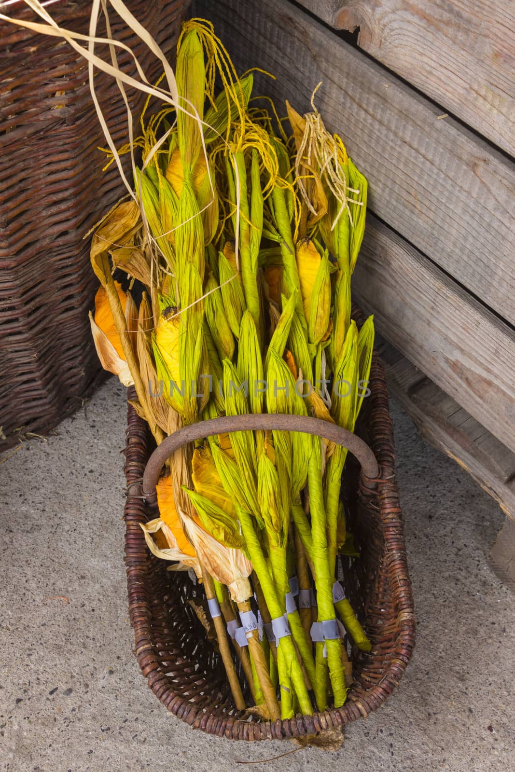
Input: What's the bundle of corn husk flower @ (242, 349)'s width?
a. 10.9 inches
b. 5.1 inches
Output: a. 10.9 inches
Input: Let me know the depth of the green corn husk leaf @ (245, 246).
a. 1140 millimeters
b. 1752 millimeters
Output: a. 1140 millimeters
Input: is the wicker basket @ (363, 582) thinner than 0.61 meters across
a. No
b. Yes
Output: b. Yes
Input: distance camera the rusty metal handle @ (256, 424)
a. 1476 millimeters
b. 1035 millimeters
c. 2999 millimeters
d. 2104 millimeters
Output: b. 1035 millimeters
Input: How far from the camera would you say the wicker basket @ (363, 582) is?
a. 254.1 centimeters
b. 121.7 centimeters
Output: b. 121.7 centimeters
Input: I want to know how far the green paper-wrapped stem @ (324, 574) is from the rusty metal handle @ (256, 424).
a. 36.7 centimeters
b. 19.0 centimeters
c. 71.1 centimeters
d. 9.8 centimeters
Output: b. 19.0 centimeters
